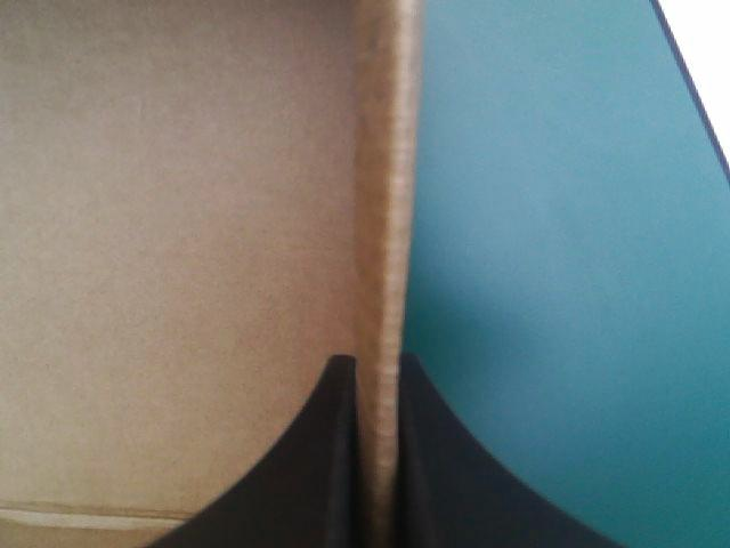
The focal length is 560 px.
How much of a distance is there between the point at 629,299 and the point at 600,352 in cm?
1.9

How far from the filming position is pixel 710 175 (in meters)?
0.172

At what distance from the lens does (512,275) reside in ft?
0.596

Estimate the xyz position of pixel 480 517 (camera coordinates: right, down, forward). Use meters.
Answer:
(0.013, 0.031, 0.065)

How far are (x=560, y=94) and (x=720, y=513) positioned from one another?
14.2cm

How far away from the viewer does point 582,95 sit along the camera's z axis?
0.178 metres

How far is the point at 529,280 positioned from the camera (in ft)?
0.595

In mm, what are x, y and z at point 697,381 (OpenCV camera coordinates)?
(104, 42, 177)

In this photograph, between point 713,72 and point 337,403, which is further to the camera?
point 713,72

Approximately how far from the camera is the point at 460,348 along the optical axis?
0.181 m

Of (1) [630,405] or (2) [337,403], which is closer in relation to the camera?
(2) [337,403]

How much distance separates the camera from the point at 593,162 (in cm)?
17.8

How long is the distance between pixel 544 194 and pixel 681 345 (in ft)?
0.206

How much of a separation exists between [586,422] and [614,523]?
3.3 centimetres

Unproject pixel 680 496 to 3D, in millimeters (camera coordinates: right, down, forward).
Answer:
(100, 79, 180)

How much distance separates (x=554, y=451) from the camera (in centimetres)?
18.1

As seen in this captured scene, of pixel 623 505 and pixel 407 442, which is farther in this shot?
pixel 623 505

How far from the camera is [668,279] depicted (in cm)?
17.6

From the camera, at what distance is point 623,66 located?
0.577 ft

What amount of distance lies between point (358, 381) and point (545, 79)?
4.80 inches

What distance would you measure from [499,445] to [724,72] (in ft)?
0.438
